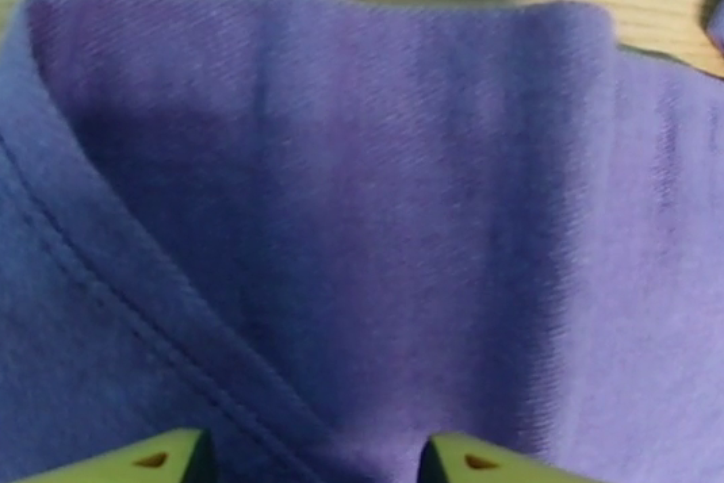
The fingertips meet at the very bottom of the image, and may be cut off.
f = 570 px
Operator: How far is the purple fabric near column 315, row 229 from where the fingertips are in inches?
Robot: 1.7 in
